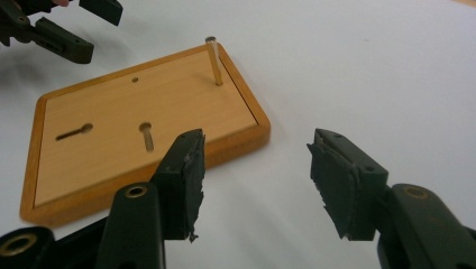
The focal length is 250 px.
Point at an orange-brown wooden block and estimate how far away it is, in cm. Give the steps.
Position in the image: (109, 122)
Edges: (26, 170), (246, 85)
Size in the image = √((246 - 26)² + (170 - 85)²) = 236 px
True size ≈ 17.0 cm
Distance from the camera = focal length · true size / size in the image = 250 · 17.0 / 236 = 18.0 cm
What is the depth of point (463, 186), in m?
0.161
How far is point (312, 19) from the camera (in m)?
0.288
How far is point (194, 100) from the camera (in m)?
0.195
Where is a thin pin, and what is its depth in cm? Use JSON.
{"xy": [212, 47], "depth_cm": 19.9}
